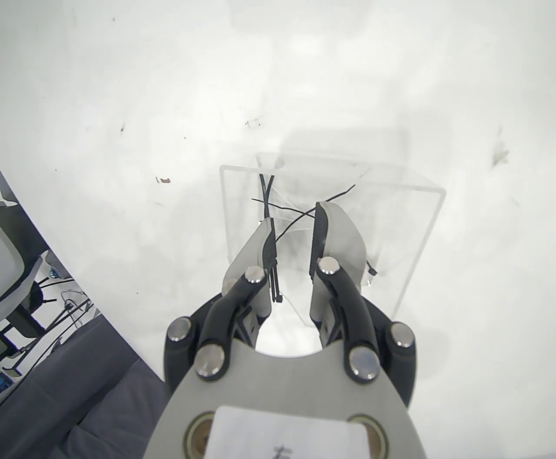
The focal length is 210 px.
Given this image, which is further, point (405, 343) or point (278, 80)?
point (278, 80)

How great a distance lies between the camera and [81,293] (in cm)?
154.4

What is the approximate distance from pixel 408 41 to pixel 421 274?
0.448 ft

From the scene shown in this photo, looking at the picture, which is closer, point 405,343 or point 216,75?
point 405,343

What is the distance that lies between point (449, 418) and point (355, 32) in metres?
0.37

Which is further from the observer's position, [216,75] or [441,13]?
[216,75]

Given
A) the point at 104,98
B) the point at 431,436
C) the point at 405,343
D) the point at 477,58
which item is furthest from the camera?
the point at 431,436

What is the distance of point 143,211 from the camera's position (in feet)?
0.54

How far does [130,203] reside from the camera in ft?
0.54

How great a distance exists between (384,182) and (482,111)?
0.06 meters

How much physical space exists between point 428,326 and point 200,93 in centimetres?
23.2

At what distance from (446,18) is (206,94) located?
0.406 feet

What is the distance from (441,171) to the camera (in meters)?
0.11

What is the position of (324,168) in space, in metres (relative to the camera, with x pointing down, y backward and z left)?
(-0.033, -0.125, -0.023)

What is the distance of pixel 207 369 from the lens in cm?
6.1

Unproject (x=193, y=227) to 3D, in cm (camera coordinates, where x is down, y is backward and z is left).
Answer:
(0.3, -16.3, 7.4)

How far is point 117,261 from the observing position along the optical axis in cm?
20.1

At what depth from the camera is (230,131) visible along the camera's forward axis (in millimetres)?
125

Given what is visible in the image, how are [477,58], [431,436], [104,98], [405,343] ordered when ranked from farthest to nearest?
[431,436], [104,98], [477,58], [405,343]

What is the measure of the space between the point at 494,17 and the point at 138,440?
0.79 meters

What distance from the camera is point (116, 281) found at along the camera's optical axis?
8.55 inches

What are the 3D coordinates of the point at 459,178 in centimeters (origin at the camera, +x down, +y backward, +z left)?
(-2.5, -11.4, -9.5)

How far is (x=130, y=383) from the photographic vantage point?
0.48 metres
